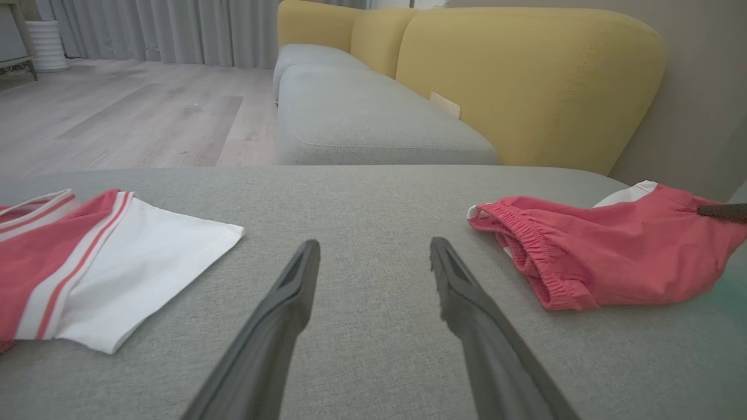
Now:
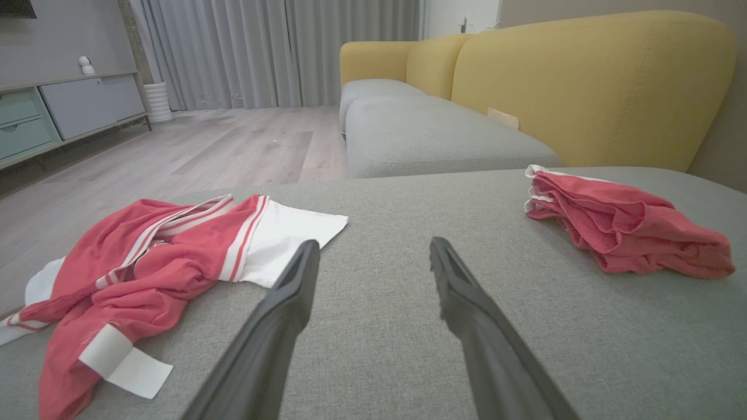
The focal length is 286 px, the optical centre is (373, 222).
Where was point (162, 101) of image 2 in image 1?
[53, 44]
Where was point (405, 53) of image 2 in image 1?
[350, 20]
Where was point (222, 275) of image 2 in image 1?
[21, 332]
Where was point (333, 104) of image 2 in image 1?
[269, 67]
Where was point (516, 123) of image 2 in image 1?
[458, 111]
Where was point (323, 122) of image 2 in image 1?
[256, 87]
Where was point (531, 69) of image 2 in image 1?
[477, 55]
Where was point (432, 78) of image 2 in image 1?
[377, 52]
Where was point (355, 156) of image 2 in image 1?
[282, 133]
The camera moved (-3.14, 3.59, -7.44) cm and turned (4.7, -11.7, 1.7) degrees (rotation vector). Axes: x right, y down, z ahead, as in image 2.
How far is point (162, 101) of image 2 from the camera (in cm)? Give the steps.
Match in image 1: (53, 44)
Lens distortion: too large to triangulate
Estimated depth: about 279.1 cm
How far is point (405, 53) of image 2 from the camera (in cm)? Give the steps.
Match in image 1: (350, 20)
Lens distortion: small
Corrected for the turn = (350, 20) rotated by (-4.7, 11.7, -1.7) degrees = (403, 53)
Shift in x = 403 - 405 = -2 px, too small to triangulate
Estimated depth: about 263.3 cm
